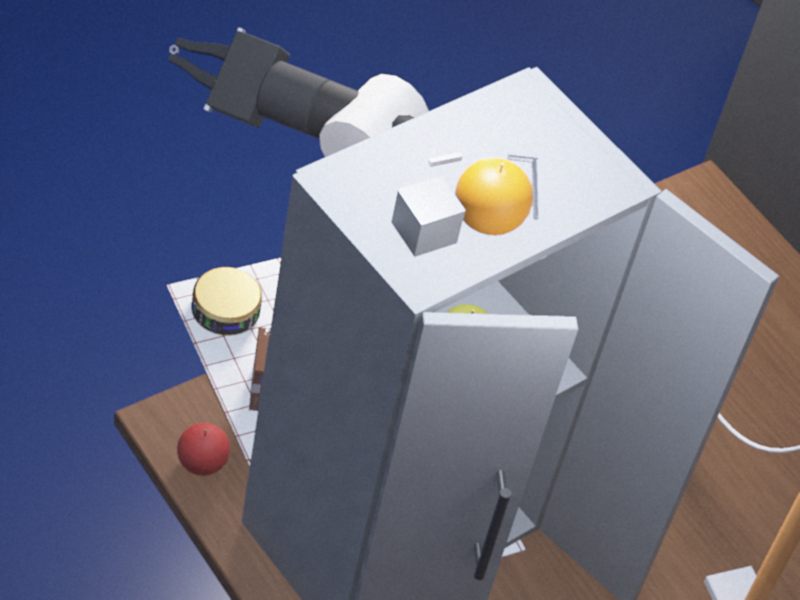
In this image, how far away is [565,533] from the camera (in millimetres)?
2318

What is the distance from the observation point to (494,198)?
180.6cm

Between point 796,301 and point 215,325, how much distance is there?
75.7 cm

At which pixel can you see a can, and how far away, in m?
(226,301), 2.460 m

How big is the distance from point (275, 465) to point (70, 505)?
3.221 ft

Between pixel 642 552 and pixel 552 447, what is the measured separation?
15.0 cm

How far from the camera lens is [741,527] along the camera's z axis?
2402 mm

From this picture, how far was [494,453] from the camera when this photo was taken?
193.9 cm

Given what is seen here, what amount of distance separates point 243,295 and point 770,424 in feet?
2.173

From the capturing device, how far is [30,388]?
10.472 ft

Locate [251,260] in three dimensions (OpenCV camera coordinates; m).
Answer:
(-0.248, -0.066, 3.421)

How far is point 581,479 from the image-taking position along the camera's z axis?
7.353ft

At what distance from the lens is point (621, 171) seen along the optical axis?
1929 millimetres

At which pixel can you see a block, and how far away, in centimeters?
[427,216], 179.7 centimeters

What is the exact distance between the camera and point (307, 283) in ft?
6.333

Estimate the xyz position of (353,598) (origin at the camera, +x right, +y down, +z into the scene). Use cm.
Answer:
(-4.9, 31.4, 215.4)

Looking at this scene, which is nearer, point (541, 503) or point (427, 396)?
point (427, 396)

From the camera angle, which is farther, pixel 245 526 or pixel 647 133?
pixel 647 133
